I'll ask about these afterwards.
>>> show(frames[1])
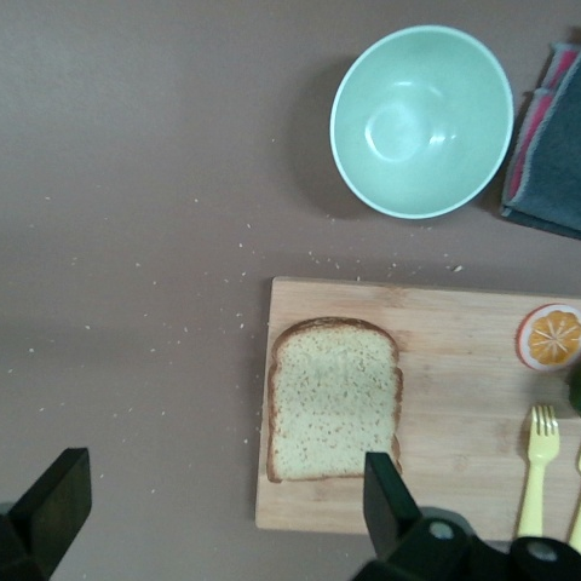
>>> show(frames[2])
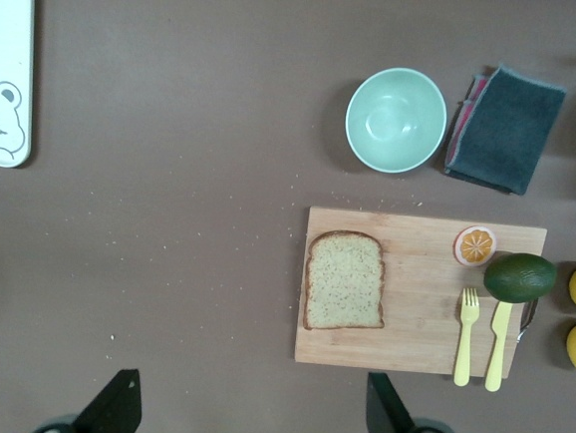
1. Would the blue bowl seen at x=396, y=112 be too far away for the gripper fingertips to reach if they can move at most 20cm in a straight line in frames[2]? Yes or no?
Yes
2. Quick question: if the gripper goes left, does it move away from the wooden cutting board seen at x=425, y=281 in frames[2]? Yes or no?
Yes
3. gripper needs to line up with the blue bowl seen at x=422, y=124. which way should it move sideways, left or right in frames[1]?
Right
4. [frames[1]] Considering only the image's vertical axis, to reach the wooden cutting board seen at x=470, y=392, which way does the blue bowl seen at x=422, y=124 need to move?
Down
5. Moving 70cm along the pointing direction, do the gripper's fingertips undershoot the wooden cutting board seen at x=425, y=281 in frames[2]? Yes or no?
No
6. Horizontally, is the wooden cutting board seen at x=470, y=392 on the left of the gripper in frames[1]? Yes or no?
No
